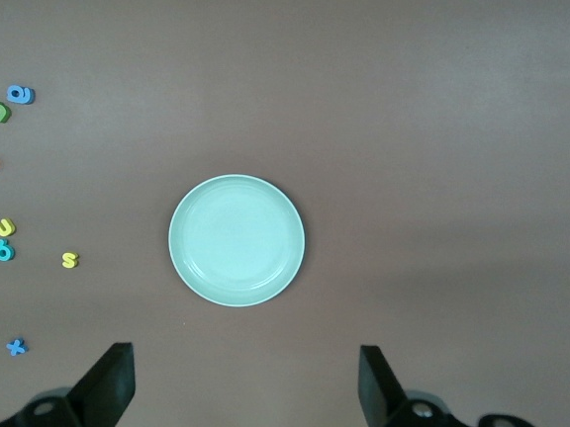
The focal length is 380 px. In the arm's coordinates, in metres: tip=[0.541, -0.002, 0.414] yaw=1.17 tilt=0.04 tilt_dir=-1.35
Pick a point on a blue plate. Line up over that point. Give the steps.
Blue plate: at (237, 230)
Spot straight below the gripper: (274, 216)
Gap right in the image ≈ -0.057 m
Gap up in the image ≈ -0.021 m
Image right, in the arm's axes = (cos(yaw), sin(yaw)) = (cos(1.17), sin(1.17)) = (0.390, 0.921)
Image up, in the arm's axes = (-sin(yaw), cos(yaw)) = (-0.921, 0.390)
Move = gap right × image right + gap up × image up = -0.057 × (0.390, 0.921) + (-0.021) × (-0.921, 0.390) = (-0.003, -0.061) m
Target = tip + move = (0.541, -0.002) + (-0.003, -0.061) = (0.538, -0.063) m
Distance to move = √((-0.003)² + (-0.061)²) = 0.061 m
Lined up before moving (within 0.02 m)? 0.061 ≥ 0.02, so no
